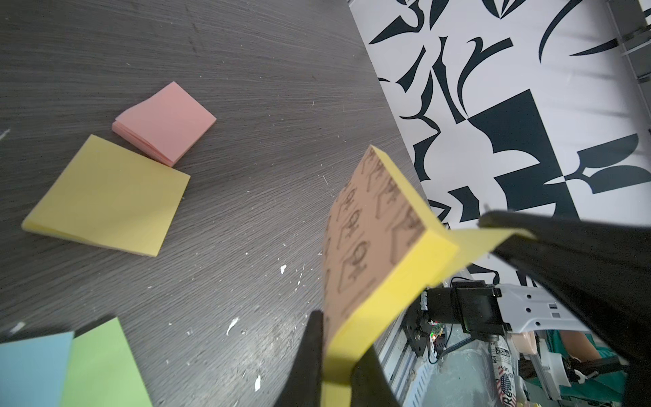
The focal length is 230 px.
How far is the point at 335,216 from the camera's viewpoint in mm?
101

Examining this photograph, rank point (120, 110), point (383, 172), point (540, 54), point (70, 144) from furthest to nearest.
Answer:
1. point (540, 54)
2. point (120, 110)
3. point (70, 144)
4. point (383, 172)

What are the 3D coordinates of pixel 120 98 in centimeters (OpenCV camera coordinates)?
(-19.3, -8.3, 20.7)

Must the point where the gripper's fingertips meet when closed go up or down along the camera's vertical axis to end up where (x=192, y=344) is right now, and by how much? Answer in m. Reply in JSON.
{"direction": "down", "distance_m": 0.069}

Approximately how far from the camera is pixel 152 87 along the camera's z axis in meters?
0.228

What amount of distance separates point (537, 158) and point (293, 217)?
0.619 meters

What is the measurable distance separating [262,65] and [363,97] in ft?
0.936

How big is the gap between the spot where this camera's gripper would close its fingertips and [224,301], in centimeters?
17.1

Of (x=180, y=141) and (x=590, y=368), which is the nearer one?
(x=180, y=141)

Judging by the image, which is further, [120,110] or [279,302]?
[279,302]

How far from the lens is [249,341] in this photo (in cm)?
22.7

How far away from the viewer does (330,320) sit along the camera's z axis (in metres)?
0.066

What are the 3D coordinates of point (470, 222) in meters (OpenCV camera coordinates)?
(0.417, 0.076, 0.686)

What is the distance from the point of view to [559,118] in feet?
1.691

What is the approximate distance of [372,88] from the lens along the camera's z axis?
2.000 ft

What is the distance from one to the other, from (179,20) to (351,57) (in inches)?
15.94

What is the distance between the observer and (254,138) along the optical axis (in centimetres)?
29.8

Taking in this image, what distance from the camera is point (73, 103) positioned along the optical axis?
18.4 centimetres

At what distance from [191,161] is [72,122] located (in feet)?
0.279

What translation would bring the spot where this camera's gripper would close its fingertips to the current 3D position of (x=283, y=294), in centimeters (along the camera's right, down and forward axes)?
(-5.6, 5.8, 17.2)

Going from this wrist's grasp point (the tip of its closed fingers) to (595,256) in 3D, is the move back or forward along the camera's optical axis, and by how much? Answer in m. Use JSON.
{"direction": "back", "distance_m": 0.031}

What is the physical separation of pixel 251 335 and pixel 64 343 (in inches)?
5.18

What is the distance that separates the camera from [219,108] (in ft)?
0.903

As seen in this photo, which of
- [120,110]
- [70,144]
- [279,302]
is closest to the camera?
[70,144]

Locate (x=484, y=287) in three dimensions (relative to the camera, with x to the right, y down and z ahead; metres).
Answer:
(0.258, 0.146, 0.385)

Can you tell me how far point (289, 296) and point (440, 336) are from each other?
376 millimetres

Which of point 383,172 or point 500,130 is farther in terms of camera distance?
point 500,130
